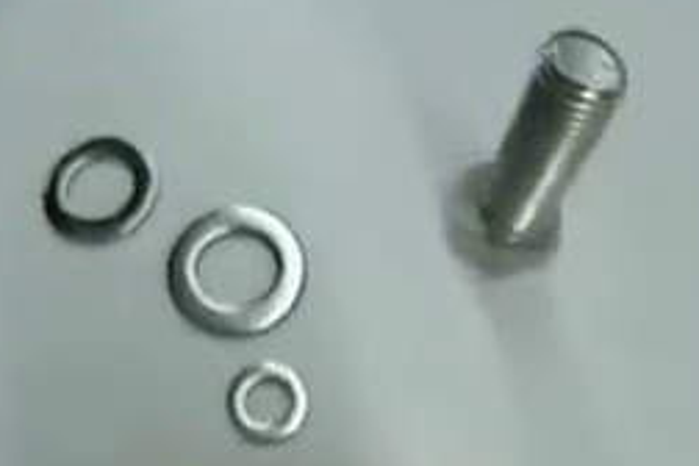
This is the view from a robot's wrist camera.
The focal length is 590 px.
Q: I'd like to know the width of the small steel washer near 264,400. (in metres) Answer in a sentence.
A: Measured across, the small steel washer near 264,400 comes to 0.019 m.
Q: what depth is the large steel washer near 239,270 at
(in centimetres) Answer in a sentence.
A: Relative to the camera, the large steel washer near 239,270 sits at a depth of 15.5 cm.
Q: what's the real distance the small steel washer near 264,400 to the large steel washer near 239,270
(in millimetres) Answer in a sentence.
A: Measured in 3D, the distance from the small steel washer near 264,400 to the large steel washer near 239,270 is 36 mm.
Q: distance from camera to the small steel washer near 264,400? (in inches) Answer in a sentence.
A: The distance from the camera to the small steel washer near 264,400 is 5.4 in.
